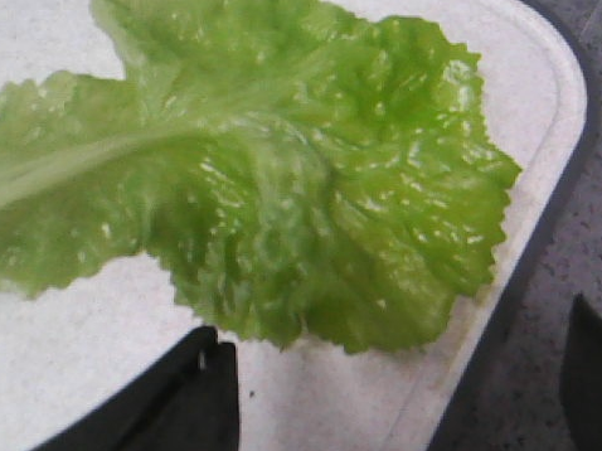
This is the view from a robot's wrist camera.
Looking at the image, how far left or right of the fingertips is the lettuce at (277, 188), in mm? 30 mm left, roughly.
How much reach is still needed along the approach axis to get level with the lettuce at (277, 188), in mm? I'd say 45 mm.
